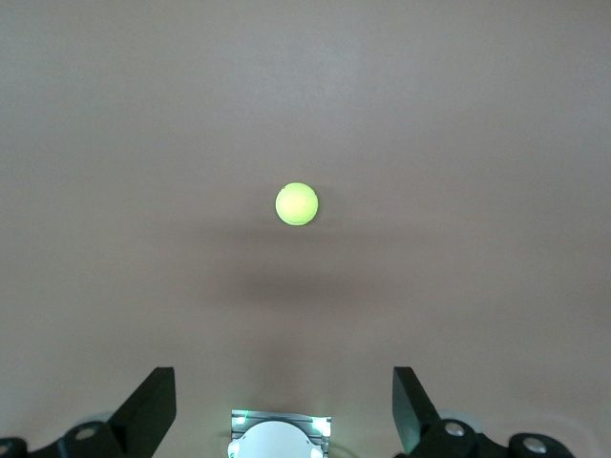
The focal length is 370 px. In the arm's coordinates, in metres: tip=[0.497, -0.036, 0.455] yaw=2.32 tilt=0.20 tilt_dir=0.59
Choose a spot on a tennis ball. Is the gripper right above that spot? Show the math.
Tennis ball: pixel (296, 200)
Going straight down, the gripper lands at: (309, 198)
Offset right in the picture ≈ -0.020 m
Offset up in the picture ≈ -0.004 m
Picture right, in the arm's axes = (cos(yaw), sin(yaw)) = (cos(2.32), sin(2.32)) = (-0.681, 0.732)
Picture up, in the arm's axes = (-sin(yaw), cos(yaw)) = (-0.732, -0.681)
Move = offset right × picture right + offset up × picture up = -0.020 × (-0.681, 0.732) + (-0.004) × (-0.732, -0.681) = (0.017, -0.012) m
Target = tip + move = (0.497, -0.036) + (0.017, -0.012) = (0.514, -0.048) m
Length of the move = √(0.017² + (-0.012)²) = 0.021 m
Lined up (within 0.02 m)? 0.021 ≥ 0.02, so no
